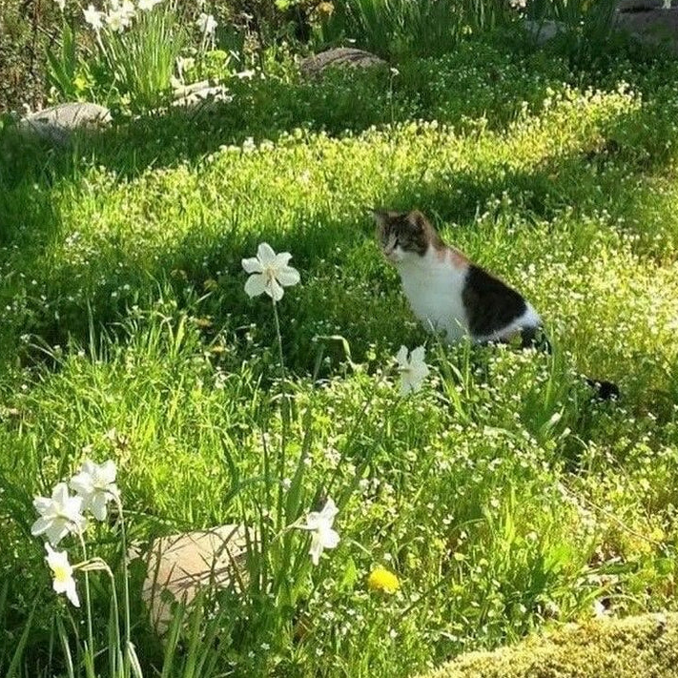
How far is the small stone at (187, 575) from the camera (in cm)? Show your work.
Edges: (145, 604), (245, 527)
Real size ≈ 26.1 cm
Size in pixels = √((245 − 145)² + (604 − 527)²) = 126 px
Focal length ≈ 1270 px
Distance from the camera = focal length × real size / size in pixels = 1270 × 26.1 / 126 = 263.1 cm
